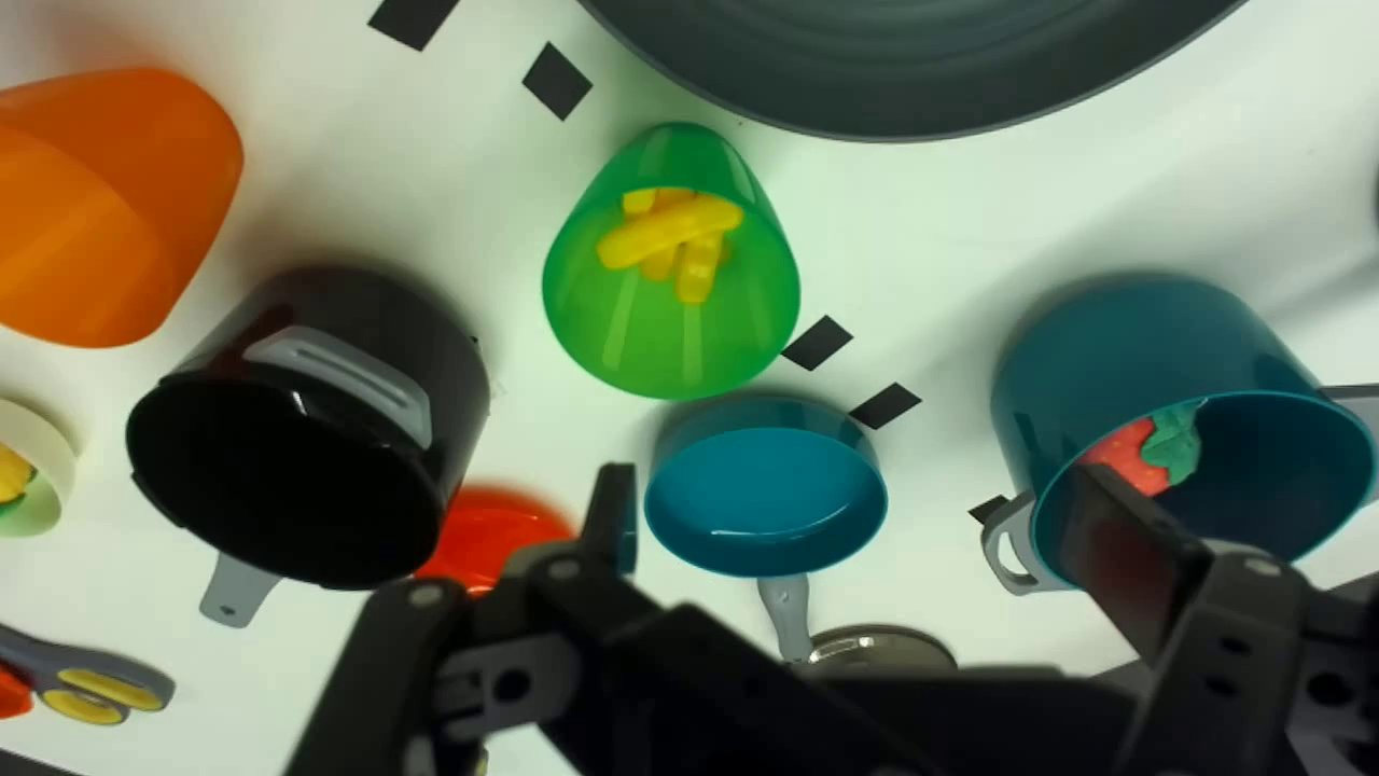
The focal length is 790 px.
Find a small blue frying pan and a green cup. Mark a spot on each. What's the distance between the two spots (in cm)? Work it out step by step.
Small blue frying pan: at (768, 486), depth ≈ 40.2 cm
Green cup: at (668, 348), depth ≈ 27.7 cm
Gap in the image plane ≈ 7.9 cm
Depth gap = 40.2 − 27.7 = 12.5 cm
Total distance = √(gap in the image plane² + depth gap²) = √(7.9² + 12.5²) = 14.8 cm
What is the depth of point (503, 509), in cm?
41.8
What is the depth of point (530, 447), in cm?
39.4
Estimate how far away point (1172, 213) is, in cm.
30.3
